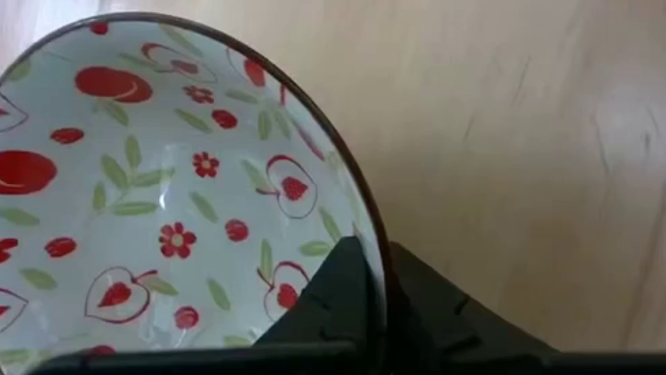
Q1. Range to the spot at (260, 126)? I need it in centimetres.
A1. 11.3 cm

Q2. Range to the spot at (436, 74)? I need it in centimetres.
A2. 13.0 cm

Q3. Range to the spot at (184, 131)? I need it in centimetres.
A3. 12.2 cm

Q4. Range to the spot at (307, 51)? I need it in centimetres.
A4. 14.5 cm

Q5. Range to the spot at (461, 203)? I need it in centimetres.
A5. 12.8 cm

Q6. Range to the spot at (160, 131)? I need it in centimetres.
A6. 12.3 cm

